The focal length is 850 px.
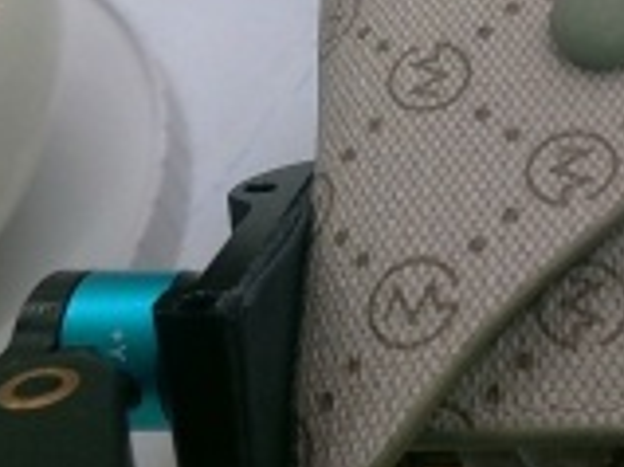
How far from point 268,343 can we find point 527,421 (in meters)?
0.02

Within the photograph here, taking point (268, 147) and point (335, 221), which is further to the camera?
point (268, 147)

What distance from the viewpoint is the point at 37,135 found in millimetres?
154

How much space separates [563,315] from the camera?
2.75 inches

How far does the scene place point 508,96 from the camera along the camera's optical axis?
76 millimetres

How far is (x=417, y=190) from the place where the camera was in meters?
0.08

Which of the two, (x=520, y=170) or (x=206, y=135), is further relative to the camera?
(x=206, y=135)

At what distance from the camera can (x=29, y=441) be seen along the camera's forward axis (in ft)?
0.22

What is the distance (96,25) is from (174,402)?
6.33 inches

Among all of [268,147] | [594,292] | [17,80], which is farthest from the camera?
[268,147]

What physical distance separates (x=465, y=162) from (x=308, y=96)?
5.41 inches

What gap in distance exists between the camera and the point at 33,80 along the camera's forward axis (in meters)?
0.15

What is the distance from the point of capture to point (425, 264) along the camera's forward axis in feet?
0.24

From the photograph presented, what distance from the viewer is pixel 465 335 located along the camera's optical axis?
2.75 inches

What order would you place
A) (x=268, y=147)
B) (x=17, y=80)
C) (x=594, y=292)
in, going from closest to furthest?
(x=594, y=292) → (x=17, y=80) → (x=268, y=147)

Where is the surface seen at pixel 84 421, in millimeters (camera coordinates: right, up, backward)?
(-16, -14, -69)

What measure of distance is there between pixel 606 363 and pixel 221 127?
15.1cm

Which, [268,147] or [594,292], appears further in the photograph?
[268,147]

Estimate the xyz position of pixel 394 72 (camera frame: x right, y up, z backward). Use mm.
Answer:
(8, 16, -82)

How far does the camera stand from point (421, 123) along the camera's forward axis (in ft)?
0.26

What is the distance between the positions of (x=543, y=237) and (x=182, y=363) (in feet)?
0.10

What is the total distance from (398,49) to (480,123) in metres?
0.01

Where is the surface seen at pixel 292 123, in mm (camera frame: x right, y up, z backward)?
(-4, 26, -205)
